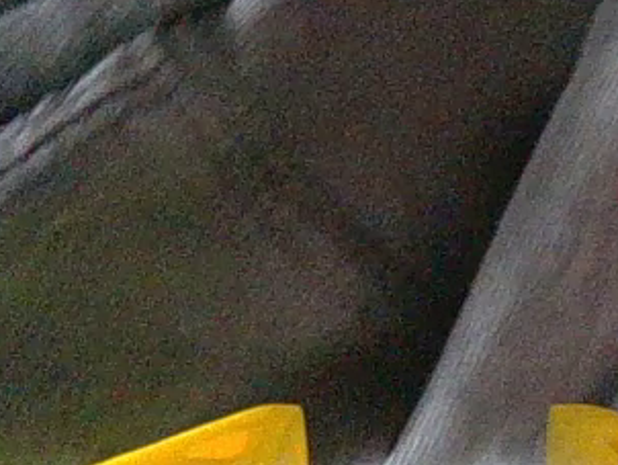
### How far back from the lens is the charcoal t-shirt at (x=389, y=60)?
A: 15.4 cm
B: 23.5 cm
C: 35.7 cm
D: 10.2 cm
D

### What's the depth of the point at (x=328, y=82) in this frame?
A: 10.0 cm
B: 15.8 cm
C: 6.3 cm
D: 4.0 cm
A

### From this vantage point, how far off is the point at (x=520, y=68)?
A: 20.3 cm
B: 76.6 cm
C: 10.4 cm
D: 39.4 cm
C

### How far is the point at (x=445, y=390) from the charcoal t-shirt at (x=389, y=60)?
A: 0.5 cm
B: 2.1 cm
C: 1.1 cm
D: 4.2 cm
D

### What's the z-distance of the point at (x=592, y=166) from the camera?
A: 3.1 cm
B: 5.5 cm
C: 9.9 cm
C

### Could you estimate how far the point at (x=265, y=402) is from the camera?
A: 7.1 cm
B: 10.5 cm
B

